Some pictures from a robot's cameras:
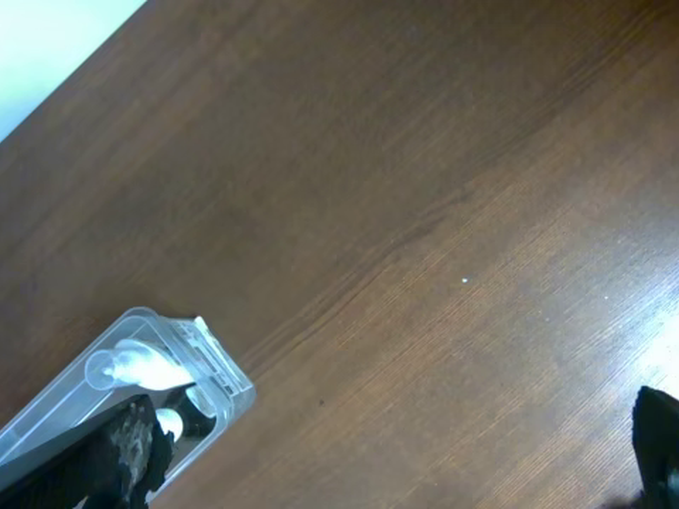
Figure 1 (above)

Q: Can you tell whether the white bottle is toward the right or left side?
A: Left
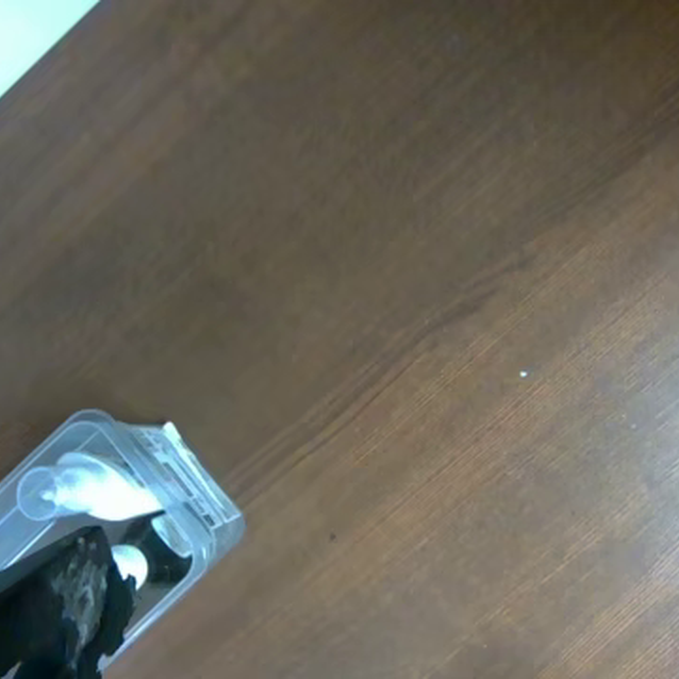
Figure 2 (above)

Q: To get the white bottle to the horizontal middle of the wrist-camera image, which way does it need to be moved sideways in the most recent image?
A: Right
